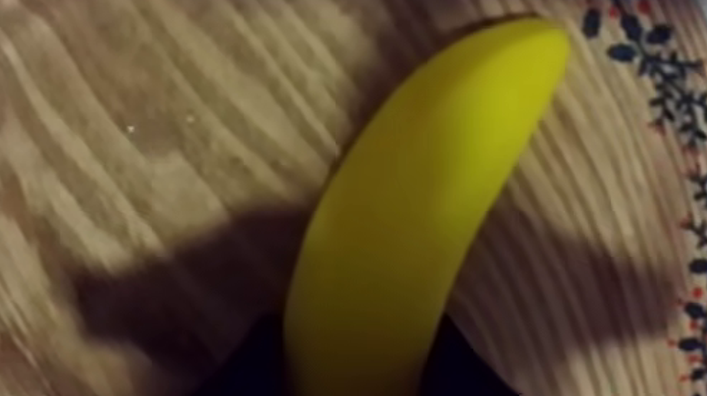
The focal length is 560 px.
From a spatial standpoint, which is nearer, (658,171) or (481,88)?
(481,88)

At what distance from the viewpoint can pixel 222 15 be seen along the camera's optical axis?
0.12m

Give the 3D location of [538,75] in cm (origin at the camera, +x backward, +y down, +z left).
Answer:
(-10.5, -2.4, -3.7)

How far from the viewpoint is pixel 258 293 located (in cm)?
13.4

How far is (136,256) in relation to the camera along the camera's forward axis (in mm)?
132

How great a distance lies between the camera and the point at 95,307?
0.14m

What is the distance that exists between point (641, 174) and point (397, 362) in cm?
7.6

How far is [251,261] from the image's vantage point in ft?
0.43

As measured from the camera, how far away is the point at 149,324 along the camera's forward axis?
13.6cm

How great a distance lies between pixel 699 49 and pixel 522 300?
0.08m

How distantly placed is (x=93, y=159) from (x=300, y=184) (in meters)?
0.05

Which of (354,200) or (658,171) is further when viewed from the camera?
(658,171)

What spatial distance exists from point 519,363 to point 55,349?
12.8cm

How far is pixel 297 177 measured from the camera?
0.13 metres

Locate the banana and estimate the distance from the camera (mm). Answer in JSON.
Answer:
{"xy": [422, 208], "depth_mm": 99}

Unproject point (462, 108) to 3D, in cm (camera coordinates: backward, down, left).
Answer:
(-9.9, -1.6, -2.0)

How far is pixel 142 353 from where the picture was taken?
5.41 inches
